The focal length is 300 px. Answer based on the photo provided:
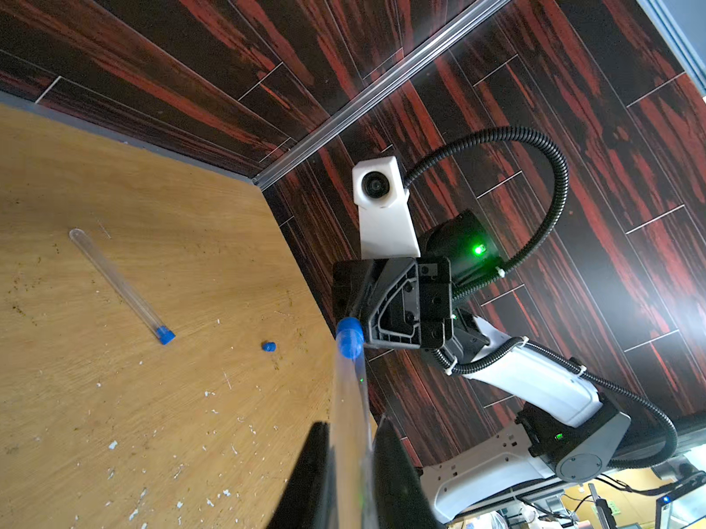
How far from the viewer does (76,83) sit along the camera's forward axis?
382 millimetres

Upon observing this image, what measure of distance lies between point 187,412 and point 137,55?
1.443ft

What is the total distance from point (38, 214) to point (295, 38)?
17.04 inches

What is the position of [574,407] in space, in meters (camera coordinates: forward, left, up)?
(0.381, -0.280, -0.171)

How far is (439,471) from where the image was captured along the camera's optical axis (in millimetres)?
496

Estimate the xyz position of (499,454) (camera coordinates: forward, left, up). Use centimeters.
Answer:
(44.7, -21.9, -26.7)

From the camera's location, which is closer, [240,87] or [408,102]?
[240,87]

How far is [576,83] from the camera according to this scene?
0.658 meters

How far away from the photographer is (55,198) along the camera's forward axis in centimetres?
34.1

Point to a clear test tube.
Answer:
(351, 404)

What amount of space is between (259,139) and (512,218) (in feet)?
2.043

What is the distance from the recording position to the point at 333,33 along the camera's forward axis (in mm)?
534

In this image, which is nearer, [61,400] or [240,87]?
[61,400]

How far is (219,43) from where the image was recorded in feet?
1.436

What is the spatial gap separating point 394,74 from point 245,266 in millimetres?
558

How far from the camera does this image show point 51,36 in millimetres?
326

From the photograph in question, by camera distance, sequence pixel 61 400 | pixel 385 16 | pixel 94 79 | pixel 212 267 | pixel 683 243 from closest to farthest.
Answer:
pixel 61 400, pixel 94 79, pixel 212 267, pixel 385 16, pixel 683 243

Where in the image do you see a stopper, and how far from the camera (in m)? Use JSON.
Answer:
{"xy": [165, 336], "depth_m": 0.369}

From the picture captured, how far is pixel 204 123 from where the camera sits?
22.18 inches
